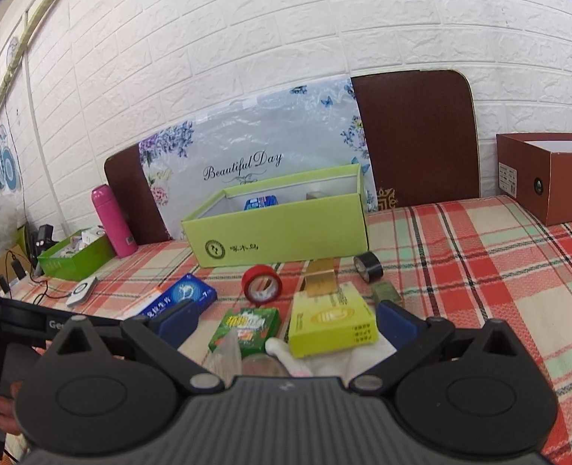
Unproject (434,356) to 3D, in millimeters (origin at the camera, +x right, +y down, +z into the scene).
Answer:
(44, 37, 69)

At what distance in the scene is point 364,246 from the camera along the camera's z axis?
14.31 inches

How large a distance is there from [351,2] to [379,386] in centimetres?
55.3

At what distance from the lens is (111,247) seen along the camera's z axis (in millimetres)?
654

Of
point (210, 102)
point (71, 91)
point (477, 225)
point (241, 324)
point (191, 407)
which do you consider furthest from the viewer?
point (71, 91)

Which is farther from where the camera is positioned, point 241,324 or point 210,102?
point 210,102

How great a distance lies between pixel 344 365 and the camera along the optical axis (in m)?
0.194

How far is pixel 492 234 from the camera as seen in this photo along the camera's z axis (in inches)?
12.34

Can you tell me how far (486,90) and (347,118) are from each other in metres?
0.286

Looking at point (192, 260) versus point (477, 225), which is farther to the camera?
point (192, 260)

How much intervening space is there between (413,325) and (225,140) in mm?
500

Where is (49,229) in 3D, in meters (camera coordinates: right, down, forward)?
(-0.826, -0.012, 0.711)

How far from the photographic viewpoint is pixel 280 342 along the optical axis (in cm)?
22.0

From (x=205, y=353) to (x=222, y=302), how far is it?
91 mm

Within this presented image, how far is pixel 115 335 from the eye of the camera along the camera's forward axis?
7.3 cm

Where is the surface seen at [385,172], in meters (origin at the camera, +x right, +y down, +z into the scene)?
(0.176, -0.107, 0.467)

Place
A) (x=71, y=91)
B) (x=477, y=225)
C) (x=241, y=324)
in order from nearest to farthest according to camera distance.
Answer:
1. (x=241, y=324)
2. (x=477, y=225)
3. (x=71, y=91)

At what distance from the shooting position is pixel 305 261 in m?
0.396

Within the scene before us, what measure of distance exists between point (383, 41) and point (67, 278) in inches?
36.21

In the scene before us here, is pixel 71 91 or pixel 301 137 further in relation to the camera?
pixel 71 91

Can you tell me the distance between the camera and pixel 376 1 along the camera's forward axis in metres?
0.350

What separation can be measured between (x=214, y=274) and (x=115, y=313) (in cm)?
18.8

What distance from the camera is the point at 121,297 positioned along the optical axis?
432 mm
